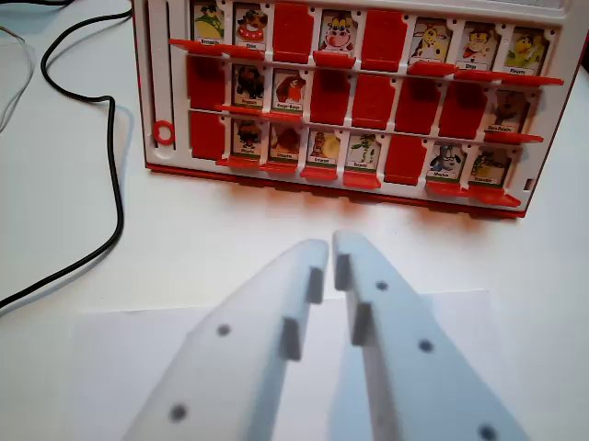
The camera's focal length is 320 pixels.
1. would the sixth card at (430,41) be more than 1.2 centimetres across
yes
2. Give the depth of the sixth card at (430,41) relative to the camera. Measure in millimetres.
217 millimetres
